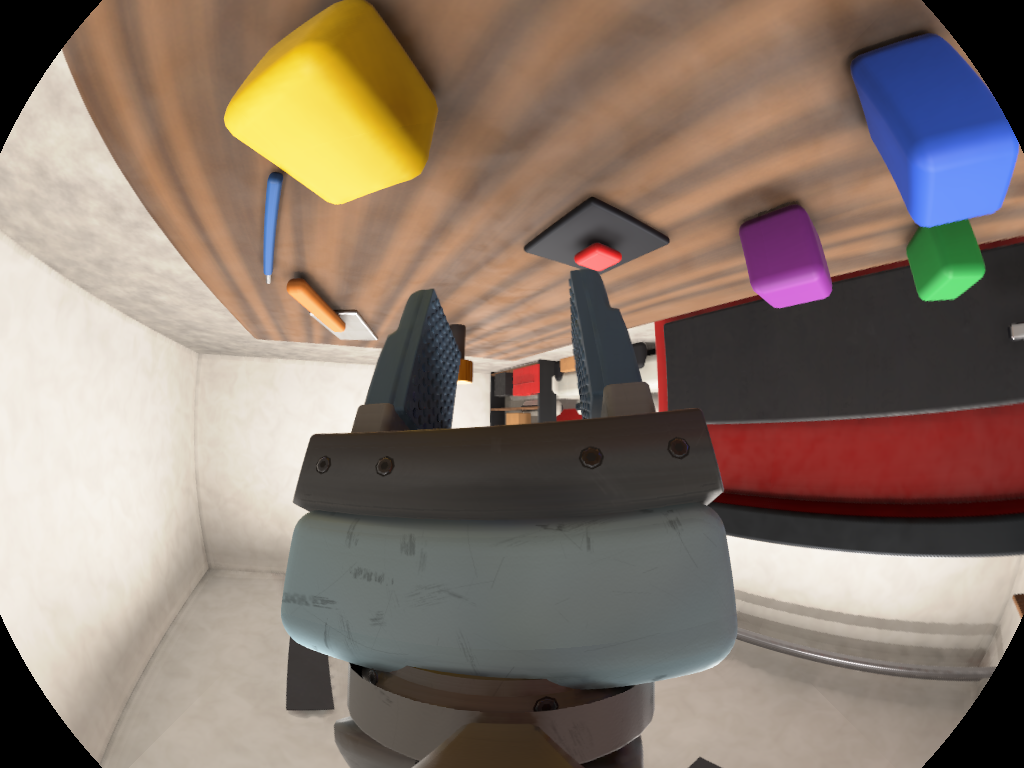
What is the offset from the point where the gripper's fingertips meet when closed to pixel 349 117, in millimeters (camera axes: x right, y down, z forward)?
(-39, -40, -70)

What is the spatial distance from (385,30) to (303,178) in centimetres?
5.2

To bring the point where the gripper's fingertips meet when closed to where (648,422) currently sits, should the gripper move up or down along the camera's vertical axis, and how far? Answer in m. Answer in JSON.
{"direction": "down", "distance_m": 0.034}

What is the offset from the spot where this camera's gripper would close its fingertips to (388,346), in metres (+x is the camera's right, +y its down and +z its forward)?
(-0.038, 0.014, -0.028)

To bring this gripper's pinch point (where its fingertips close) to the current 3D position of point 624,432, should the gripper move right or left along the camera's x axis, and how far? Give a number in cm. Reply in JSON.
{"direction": "right", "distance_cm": 2.4}

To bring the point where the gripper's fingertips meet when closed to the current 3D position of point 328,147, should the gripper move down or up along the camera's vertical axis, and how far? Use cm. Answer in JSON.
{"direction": "up", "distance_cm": 3.9}

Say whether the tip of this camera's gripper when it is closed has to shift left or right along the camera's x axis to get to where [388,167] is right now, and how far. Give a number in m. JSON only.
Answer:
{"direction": "left", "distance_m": 0.035}

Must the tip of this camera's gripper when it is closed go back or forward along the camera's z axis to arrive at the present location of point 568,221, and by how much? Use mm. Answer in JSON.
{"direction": "forward", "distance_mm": 44}

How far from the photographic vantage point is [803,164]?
93 mm

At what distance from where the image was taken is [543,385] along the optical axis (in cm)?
555.2

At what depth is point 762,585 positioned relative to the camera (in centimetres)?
308.9

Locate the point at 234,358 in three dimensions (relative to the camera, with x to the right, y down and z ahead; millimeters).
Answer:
(-5183, -476, 4825)

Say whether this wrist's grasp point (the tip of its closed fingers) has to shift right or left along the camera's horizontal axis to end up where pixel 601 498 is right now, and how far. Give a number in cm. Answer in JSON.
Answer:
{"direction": "right", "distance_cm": 1.7}

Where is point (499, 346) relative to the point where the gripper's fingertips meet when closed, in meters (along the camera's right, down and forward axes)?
(-0.019, -0.034, 0.407)

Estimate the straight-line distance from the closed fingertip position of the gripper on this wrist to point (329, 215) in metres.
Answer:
0.132

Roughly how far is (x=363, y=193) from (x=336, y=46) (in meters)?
0.054

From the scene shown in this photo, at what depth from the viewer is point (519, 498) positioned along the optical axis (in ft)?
0.197

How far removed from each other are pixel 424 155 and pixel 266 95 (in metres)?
0.052

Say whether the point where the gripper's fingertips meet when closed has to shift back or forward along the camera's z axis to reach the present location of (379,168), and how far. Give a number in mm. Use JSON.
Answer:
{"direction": "back", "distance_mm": 49}

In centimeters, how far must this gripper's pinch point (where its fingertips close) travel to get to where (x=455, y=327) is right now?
28.8
